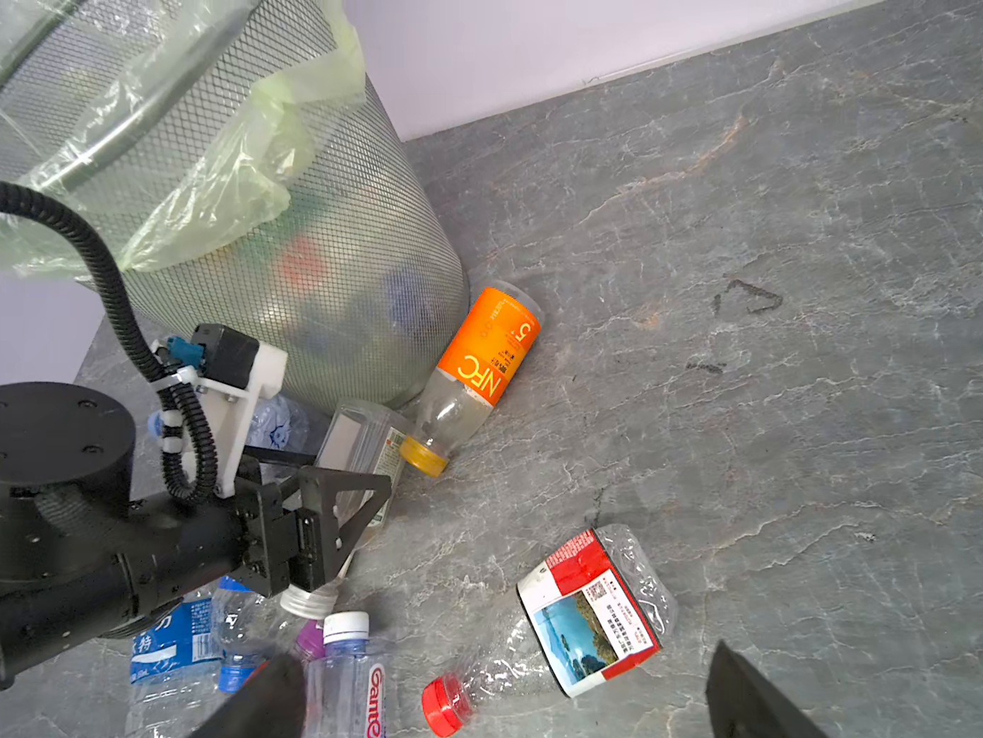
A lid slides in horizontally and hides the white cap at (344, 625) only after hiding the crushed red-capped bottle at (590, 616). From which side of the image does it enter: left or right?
right

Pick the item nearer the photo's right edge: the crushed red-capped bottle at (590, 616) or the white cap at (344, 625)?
the crushed red-capped bottle

